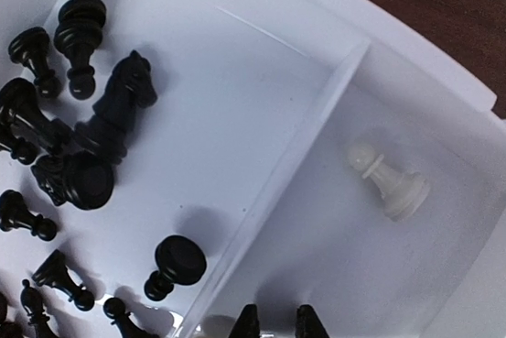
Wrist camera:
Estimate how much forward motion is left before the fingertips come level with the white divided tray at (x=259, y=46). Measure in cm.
2.8 cm along the approach axis.
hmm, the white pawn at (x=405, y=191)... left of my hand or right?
For the white pawn at (x=405, y=191), it's right.
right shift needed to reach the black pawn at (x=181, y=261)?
No
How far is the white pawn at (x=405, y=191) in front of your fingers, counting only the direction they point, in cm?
Around 0.7 cm to go.
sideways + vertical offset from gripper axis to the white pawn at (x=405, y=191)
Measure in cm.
Shift 3.5 cm right and 4.5 cm up.
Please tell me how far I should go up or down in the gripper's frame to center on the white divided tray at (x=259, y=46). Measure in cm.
Move 8.1 cm up.
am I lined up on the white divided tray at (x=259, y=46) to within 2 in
No
